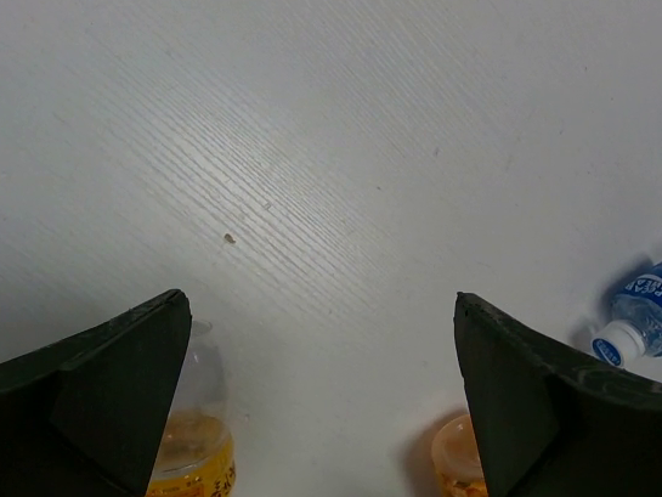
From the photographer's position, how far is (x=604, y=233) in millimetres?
391

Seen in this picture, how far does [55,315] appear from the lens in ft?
0.785

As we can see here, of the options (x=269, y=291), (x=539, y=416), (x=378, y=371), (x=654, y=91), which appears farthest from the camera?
(x=654, y=91)

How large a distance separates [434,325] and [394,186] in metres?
0.099

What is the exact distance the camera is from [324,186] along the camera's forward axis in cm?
29.4

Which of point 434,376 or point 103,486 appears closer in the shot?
point 103,486

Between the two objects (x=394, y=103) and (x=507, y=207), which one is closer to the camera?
(x=394, y=103)

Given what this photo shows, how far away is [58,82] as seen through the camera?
0.238m

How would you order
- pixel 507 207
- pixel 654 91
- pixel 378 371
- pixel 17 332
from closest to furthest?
pixel 17 332, pixel 378 371, pixel 507 207, pixel 654 91

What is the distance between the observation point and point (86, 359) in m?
0.091

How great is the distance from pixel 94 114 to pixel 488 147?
0.256m

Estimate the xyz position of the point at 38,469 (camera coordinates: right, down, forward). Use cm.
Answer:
(-4.7, 3.6, 7.7)

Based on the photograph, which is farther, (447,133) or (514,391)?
(447,133)

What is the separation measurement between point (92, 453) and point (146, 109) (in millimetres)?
204

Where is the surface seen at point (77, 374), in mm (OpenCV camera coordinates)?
(-47, 23, 87)

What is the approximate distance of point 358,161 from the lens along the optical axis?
0.303m

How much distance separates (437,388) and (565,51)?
27.8 centimetres

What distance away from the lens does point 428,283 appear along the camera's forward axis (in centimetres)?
32.5

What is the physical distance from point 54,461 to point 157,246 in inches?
7.34

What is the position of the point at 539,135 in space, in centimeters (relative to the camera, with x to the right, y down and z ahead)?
(16.0, -8.7, 36.2)

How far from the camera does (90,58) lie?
0.243 metres

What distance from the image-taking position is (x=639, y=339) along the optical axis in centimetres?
35.2

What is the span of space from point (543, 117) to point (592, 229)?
0.102m
